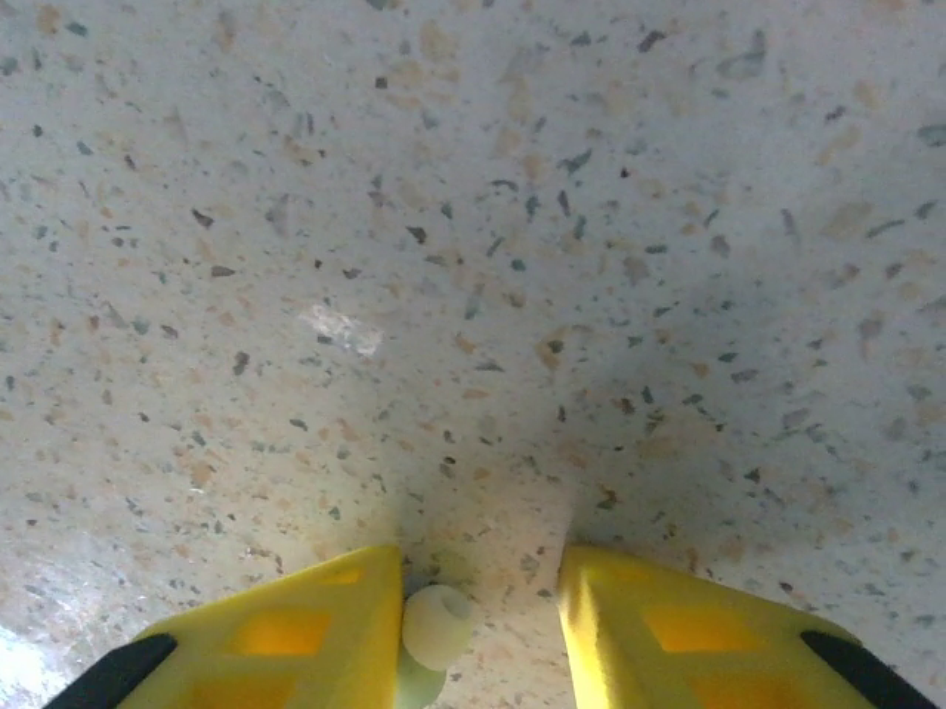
Looking at this photo, what's the depth of the pale earbud at pixel column 432, row 622?
A. 16 cm B. 9 cm C. 28 cm
B. 9 cm
